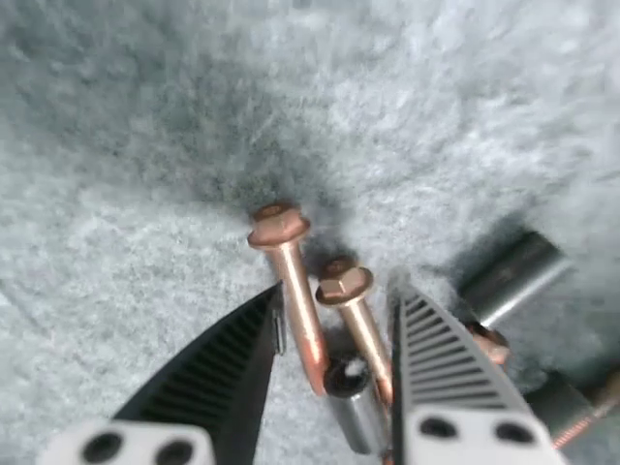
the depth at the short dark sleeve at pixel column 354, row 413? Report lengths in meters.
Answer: ~0.151 m
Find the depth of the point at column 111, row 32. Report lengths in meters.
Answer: ~0.125 m
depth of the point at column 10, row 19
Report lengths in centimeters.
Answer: ~12.4 cm
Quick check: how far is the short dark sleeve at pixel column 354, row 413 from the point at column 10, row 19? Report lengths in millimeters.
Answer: ~161 mm
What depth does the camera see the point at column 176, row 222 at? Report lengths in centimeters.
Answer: ~14.4 cm
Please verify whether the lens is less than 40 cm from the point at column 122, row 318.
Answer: yep
